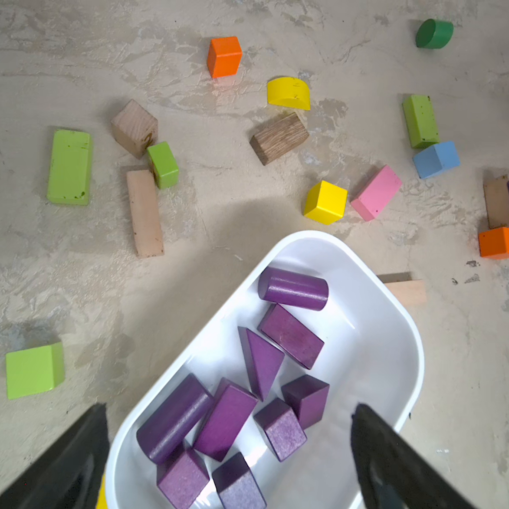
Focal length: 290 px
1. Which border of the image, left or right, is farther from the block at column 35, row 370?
Right.
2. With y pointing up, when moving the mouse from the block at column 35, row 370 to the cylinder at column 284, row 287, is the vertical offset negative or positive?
Positive.
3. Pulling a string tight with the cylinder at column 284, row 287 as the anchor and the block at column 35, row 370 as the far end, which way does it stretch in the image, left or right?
Left.
